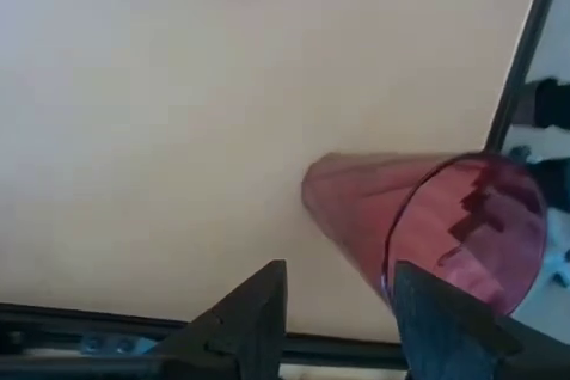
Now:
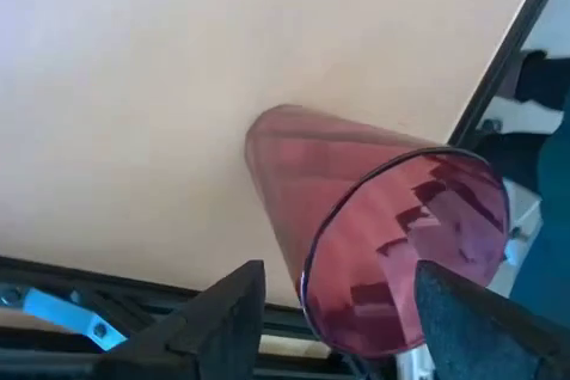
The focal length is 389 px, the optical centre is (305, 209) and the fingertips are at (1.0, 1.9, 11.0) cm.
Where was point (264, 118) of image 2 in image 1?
[315, 166]
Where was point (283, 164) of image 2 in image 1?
[345, 197]
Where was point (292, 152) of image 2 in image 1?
[350, 186]
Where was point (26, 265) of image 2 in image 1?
[133, 320]
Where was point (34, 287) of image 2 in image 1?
[143, 337]
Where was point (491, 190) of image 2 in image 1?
[532, 194]
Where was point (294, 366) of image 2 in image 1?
out of view
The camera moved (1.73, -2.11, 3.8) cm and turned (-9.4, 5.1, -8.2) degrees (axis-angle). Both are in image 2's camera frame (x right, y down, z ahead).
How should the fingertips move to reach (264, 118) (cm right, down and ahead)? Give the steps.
Match in image 1: (315, 166)
Lens distortion: small
Without the rotation = (315, 166) rotated by (9.4, -5.1, 8.2) degrees = (291, 99)
Parallax in x = 291 - 264 = 27 px
Pixels from centre = 291 - 305 = -14 px
Depth = (focal length * move right - pixels from centre * move ahead) / parallax = (389 * 1.73 - (-14) * 3.8) / 27 = (672.97 - (-53.2)) / 27 = 726.17 / 27 = 26.9 cm
Right of the camera = (x - centre x) * depth / focal length = (264 - 305) * 26.9 / 389 = -2.8 cm
Down from the camera = (y - centre y) * depth / focal length = (118 - 209) * 26.9 / 389 = -6.3 cm
Offset = (right, down, depth) - fingertips = (-2.8, -6.3, 26.9) - (1.0, 1.9, 11.0) = (-3.8, -8.2, 15.9) cm
Between the fingers? no
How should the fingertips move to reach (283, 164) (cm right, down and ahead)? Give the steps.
Match in image 1: (345, 197)
Lens distortion: small
Without the rotation = (345, 197) rotated by (9.4, -5.1, 8.2) degrees = (317, 136)
Parallax in x = 317 - 283 = 34 px
Pixels from centre = 317 - 305 = 12 px
Depth = (focal length * move right - pixels from centre * move ahead) / parallax = (389 * 1.73 - 12 * 3.8) / 34 = (672.97 - 45.6) / 34 = 627.37 / 34 = 18.5 cm
Right of the camera = (x - centre x) * depth / focal length = (283 - 305) * 18.5 / 389 = -1.0 cm
Down from the camera = (y - centre y) * depth / focal length = (164 - 209) * 18.5 / 389 = -2.1 cm
Offset = (right, down, depth) - fingertips = (-1.0, -2.1, 18.5) - (1.0, 1.9, 11.0) = (-2.0, -4.0, 7.5) cm
Between the fingers? no
